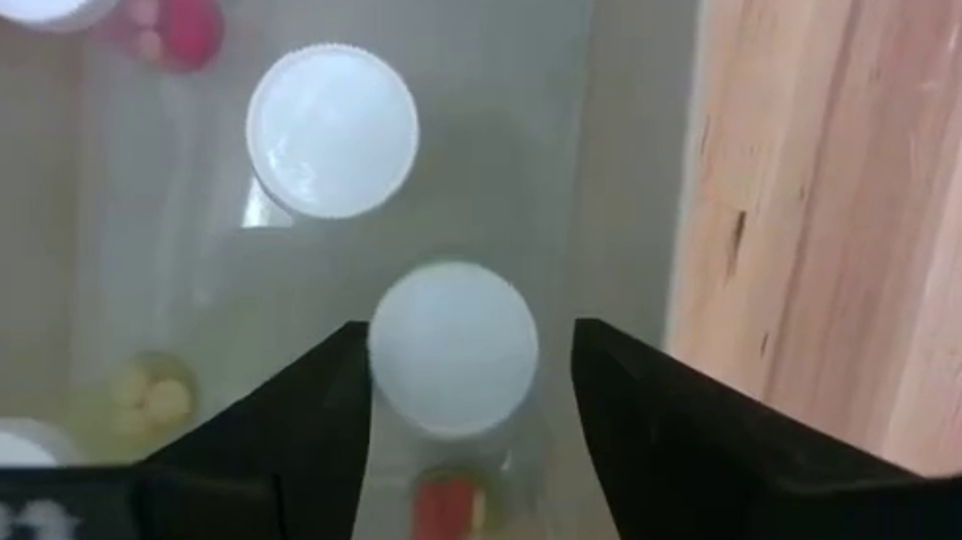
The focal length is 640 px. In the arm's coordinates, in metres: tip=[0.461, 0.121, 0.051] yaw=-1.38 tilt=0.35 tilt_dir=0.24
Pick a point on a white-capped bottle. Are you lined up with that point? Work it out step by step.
White-capped bottle: at (454, 347)
Going straight down, the gripper lands at: (479, 350)
Error right in the image ~ -0.005 m
Error up in the image ~ 0.002 m
Image right, in the arm's axes = (cos(yaw), sin(yaw)) = (cos(-1.38), sin(-1.38)) = (0.190, -0.982)
Image up, in the arm's axes = (-sin(yaw), cos(yaw)) = (0.982, 0.190)
Move = error right * image right + error up * image up = -0.005 * (0.190, -0.982) + 0.002 * (0.982, 0.190) = (0.001, 0.005) m
New position = tip + move = (0.461, 0.121) + (0.001, 0.005) = (0.462, 0.126) m
Length of the move = sqrt(0.001**2 + 0.005**2) = 0.005 m
Lined up (within 0.02 m)? 0.005 < 0.02, so yes
